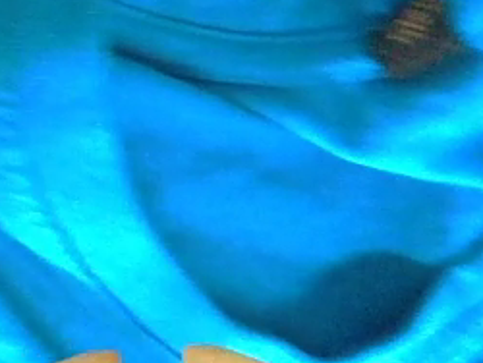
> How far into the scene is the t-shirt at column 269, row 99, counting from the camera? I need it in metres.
0.153 metres.
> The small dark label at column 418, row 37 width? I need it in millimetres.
16 millimetres.
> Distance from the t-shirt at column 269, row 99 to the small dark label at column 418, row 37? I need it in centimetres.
3.1 centimetres.
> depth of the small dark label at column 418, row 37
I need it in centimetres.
14.4 centimetres.
